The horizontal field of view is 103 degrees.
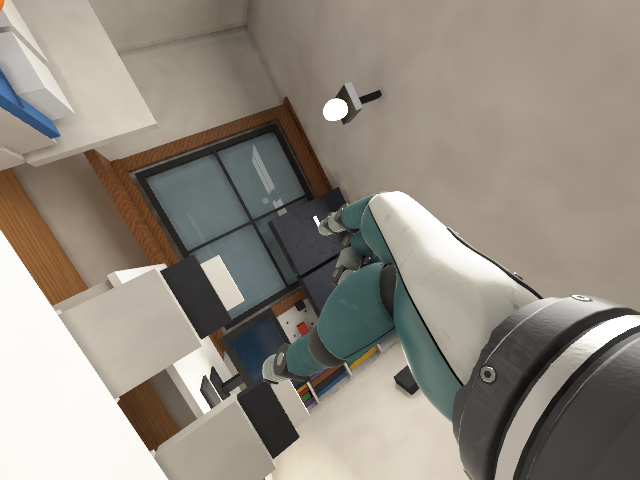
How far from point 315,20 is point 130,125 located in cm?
166.1

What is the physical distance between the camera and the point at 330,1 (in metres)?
1.81

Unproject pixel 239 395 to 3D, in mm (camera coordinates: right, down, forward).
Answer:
(-428, 827, 1347)

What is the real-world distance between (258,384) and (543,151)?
1822mm

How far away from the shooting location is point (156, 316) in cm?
118.6

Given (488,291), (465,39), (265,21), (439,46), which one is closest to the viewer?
(488,291)

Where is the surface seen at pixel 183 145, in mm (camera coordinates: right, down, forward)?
(-1447, -1002, 2686)

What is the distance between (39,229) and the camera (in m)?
2.20

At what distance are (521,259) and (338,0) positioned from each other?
208.3 centimetres

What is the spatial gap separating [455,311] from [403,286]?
0.062 ft

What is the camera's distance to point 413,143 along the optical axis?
1783 mm

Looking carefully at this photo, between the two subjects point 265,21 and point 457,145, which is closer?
point 457,145

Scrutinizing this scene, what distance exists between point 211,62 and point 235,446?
354.8cm

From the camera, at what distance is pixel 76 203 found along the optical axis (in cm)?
241.4

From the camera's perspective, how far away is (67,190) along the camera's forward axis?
239.6cm

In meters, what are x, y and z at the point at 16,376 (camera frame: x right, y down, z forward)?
(-0.424, 0.191, 0.354)

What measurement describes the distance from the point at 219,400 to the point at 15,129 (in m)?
2.03

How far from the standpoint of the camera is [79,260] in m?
2.40

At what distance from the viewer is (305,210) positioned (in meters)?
2.75

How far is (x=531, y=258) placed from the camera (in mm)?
1462

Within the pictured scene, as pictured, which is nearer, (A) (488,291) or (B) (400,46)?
(A) (488,291)

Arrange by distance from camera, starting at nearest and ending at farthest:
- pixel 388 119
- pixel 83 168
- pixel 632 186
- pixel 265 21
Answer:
pixel 632 186
pixel 388 119
pixel 83 168
pixel 265 21

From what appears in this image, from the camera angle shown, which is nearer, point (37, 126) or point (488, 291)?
point (488, 291)
